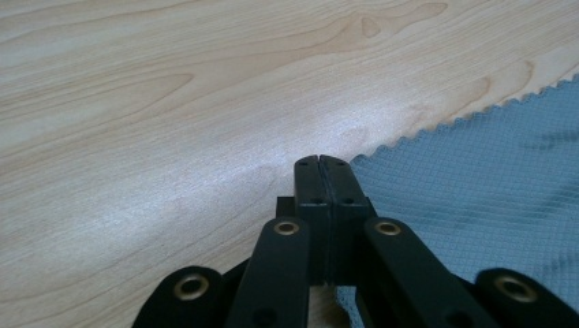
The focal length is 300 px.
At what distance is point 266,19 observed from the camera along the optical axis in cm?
16.9

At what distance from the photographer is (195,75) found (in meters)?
0.15

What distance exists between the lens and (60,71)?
144 mm

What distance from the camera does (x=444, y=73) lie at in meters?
0.17

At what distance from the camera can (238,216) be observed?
127mm

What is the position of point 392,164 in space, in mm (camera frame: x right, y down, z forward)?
(45, 0, 131)

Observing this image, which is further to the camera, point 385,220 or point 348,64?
point 348,64

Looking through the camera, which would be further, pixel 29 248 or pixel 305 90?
pixel 305 90

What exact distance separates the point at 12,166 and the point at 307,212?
0.433 feet

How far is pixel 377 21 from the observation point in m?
0.18

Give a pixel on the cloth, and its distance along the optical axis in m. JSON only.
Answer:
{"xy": [478, 178], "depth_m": 0.132}

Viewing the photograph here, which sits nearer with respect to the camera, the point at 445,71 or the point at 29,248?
the point at 29,248

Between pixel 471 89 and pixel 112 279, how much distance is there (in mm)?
197

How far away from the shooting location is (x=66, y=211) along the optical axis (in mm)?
121

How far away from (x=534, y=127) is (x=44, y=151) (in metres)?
0.24

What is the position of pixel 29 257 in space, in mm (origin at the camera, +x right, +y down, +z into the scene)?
(-101, 36, 114)

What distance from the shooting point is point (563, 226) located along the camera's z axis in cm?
12.5

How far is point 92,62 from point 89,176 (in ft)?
0.20
